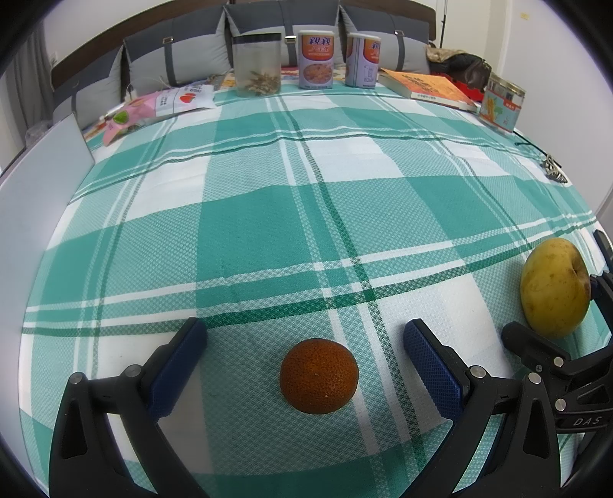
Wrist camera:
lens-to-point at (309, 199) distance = 16.5 centimeters
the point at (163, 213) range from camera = 16.1 centimeters
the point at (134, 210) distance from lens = 16.6 centimeters
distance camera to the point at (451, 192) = 17.7 centimeters
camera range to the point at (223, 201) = 16.7 centimeters
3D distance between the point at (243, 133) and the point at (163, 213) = 13.6 centimeters
